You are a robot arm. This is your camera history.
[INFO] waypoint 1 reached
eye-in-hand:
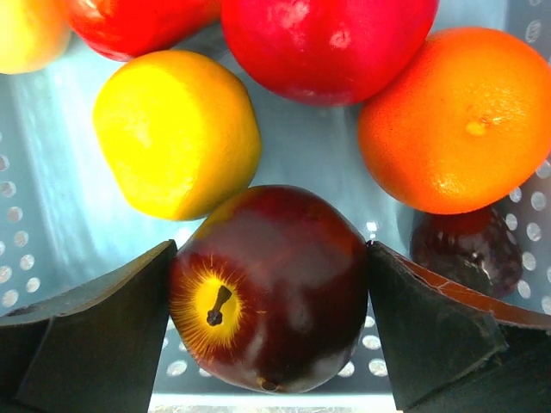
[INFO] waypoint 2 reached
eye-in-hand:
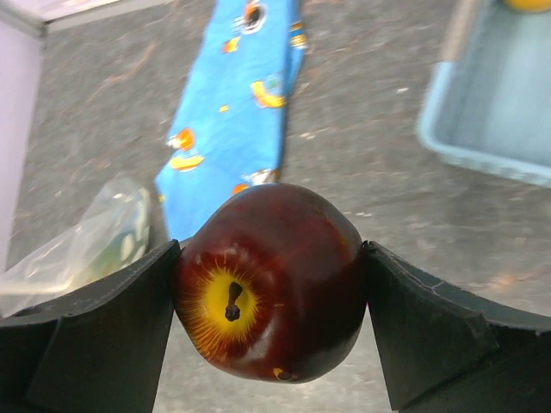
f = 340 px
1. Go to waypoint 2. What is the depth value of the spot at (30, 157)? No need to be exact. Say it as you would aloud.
sixty-seven centimetres
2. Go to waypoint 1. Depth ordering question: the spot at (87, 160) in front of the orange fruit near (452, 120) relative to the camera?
no
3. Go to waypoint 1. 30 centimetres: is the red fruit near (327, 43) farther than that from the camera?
no
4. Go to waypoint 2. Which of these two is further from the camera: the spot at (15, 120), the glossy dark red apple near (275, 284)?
the spot at (15, 120)
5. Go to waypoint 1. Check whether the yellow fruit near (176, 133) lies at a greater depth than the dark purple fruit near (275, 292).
yes
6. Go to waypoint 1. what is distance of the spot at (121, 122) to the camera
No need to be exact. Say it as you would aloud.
thirteen centimetres
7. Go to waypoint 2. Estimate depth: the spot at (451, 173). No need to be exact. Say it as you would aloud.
thirty-one centimetres
